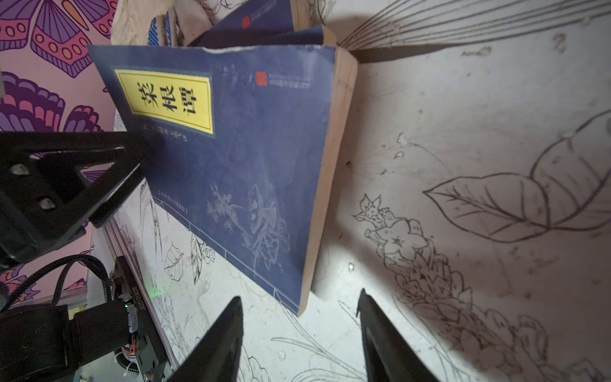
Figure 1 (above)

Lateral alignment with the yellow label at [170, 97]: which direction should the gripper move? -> left
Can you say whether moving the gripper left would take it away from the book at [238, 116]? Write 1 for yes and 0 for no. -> 0
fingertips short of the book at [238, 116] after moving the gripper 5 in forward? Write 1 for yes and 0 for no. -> 0
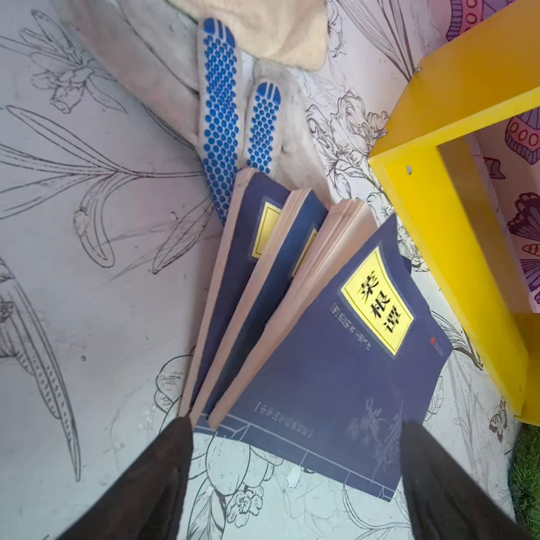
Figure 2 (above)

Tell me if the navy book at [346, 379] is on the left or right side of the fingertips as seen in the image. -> right
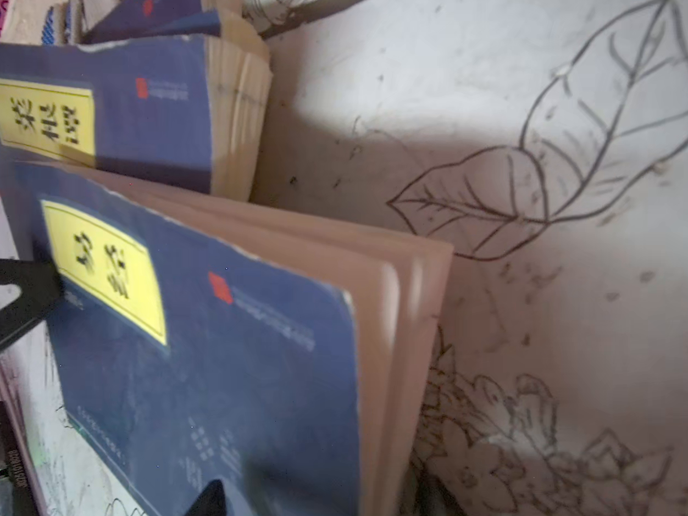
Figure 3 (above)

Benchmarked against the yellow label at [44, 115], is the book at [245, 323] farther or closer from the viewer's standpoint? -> closer
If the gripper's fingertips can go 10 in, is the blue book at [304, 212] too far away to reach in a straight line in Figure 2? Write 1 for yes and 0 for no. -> 0
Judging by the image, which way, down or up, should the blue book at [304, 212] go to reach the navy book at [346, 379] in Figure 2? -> down
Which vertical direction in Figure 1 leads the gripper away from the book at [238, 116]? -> down
